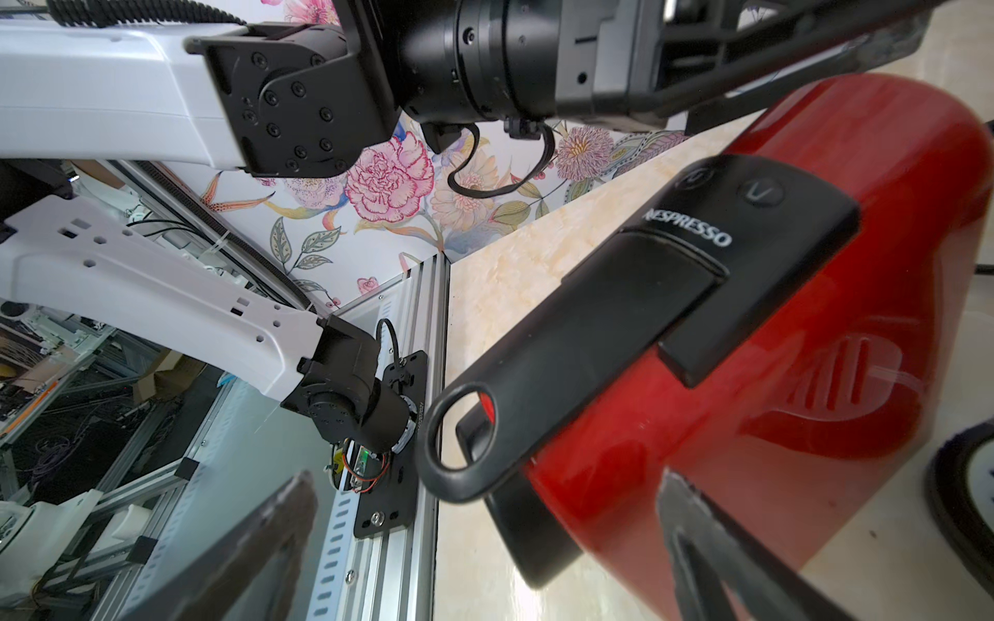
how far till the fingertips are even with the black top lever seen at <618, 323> about 0.028 metres
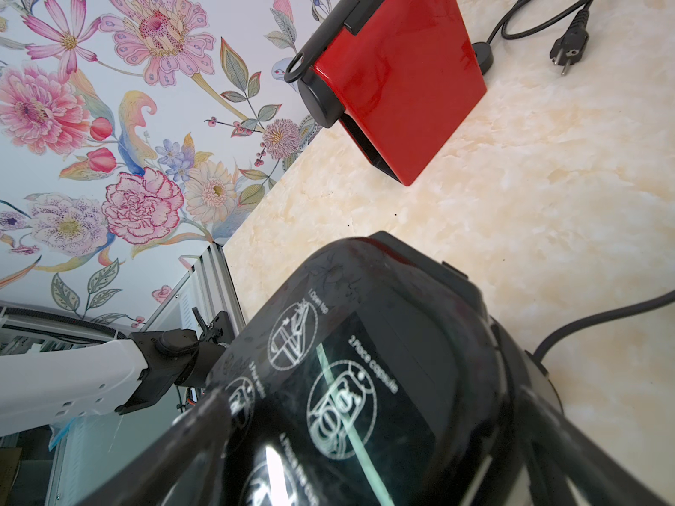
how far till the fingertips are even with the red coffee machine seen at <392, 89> about 0.331 metres
